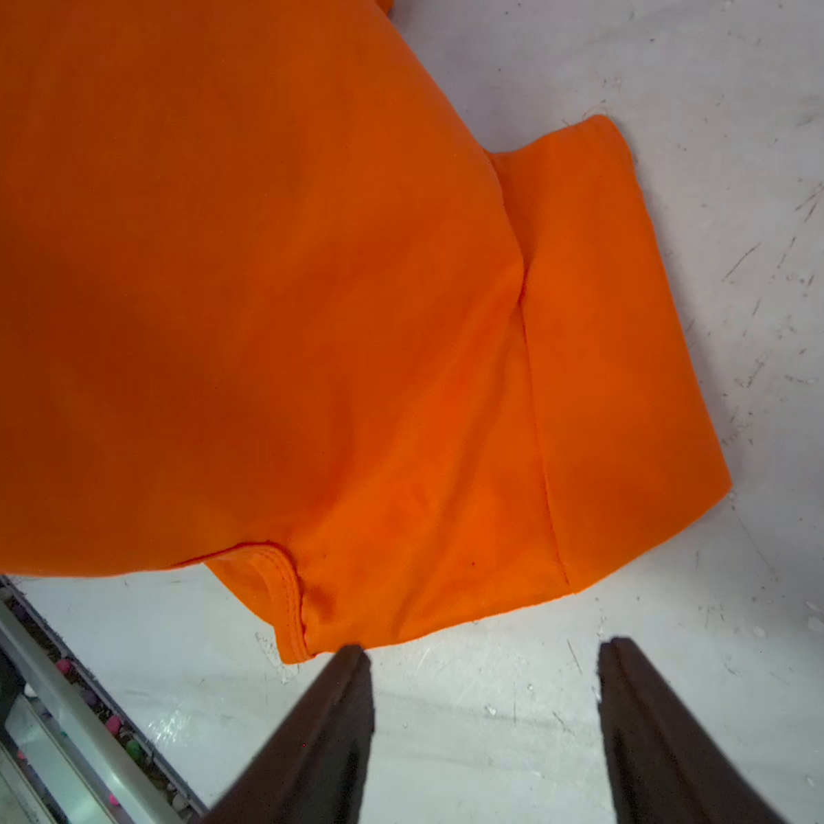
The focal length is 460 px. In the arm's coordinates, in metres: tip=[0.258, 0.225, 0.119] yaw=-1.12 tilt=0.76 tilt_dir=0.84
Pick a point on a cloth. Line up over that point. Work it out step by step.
Cloth: at (239, 330)
Where the gripper would land: (568, 596)
Error right in the picture ≈ -0.076 m
Error up in the picture ≈ 0.078 m
Picture right, in the arm's axes = (cos(yaw), sin(yaw)) = (cos(-1.12), sin(-1.12)) = (0.436, -0.900)
Picture up, in the arm's axes = (-sin(yaw), cos(yaw)) = (0.900, 0.436)
Move = error right · picture right + error up · picture up = -0.076 · (0.436, -0.900) + 0.078 · (0.900, 0.436) = (0.037, 0.102) m
Target = tip + move = (0.258, 0.225) + (0.037, 0.102) = (0.295, 0.327) m
Length of the move = √(0.037² + 0.102²) = 0.109 m
Lined up before moving (within 0.02 m)? 0.109 ≥ 0.02, so no
